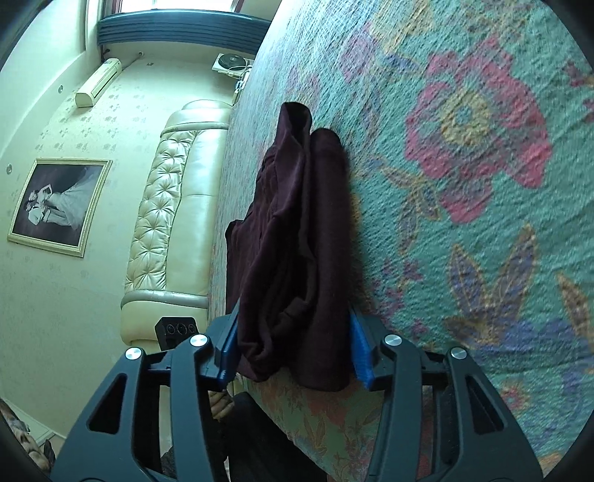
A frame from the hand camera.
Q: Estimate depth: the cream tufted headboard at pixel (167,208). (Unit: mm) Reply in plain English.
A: The distance from the camera to the cream tufted headboard at pixel (167,208) is 1275 millimetres.
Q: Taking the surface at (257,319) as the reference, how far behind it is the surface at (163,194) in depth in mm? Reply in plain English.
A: The depth of the surface at (163,194) exceeds that of the surface at (257,319) by 1191 millimetres.
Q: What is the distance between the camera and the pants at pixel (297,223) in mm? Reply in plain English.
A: Seen from the camera, the pants at pixel (297,223) lies at a depth of 132 millimetres.
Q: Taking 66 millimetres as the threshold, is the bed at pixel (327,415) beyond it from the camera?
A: yes
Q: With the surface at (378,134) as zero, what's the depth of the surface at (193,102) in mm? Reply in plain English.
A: From the camera, the surface at (193,102) is more distant than the surface at (378,134) by 1462 millimetres.
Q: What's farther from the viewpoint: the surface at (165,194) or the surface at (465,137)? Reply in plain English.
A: In this photo, of the surface at (165,194) and the surface at (465,137), the more distant one is the surface at (165,194).
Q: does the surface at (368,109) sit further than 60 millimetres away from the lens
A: yes
